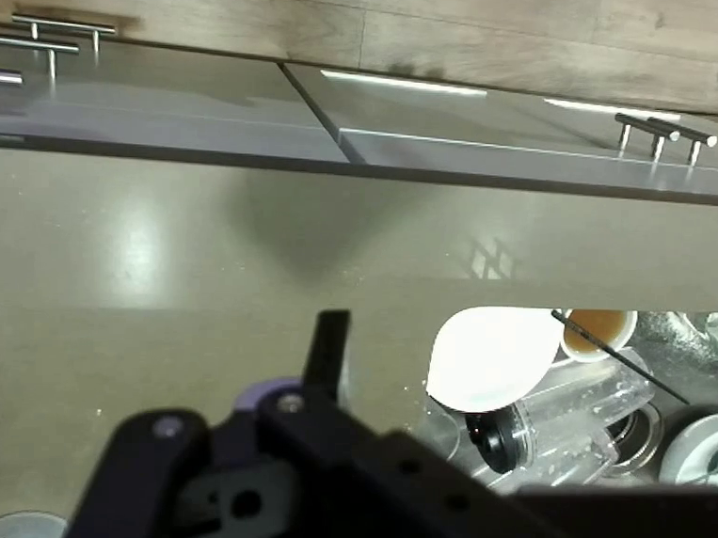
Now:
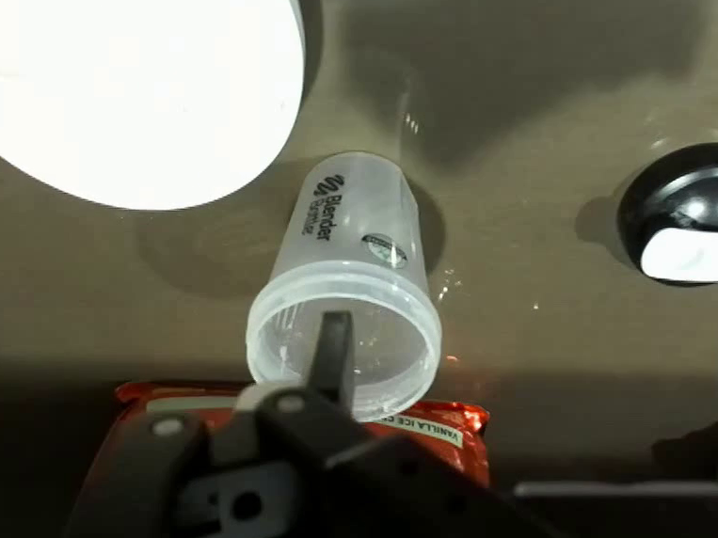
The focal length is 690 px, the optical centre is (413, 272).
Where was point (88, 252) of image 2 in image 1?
out of view
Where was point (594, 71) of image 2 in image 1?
hidden
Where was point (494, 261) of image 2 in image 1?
out of view
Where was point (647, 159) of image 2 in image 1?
hidden
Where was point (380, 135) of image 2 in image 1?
[48, 498]
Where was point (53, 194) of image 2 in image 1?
out of view
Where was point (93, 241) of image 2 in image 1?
out of view
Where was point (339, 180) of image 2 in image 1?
out of view
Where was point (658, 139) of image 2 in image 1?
hidden
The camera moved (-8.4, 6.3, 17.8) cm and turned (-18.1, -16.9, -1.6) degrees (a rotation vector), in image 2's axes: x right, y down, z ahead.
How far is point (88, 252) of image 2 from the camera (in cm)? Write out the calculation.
In image 1: out of view, so can't triangulate
Depth by eye ≈ 44.9 cm
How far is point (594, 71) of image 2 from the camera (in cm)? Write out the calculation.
In image 1: hidden, so can't triangulate
Depth by eye ≈ 36.7 cm
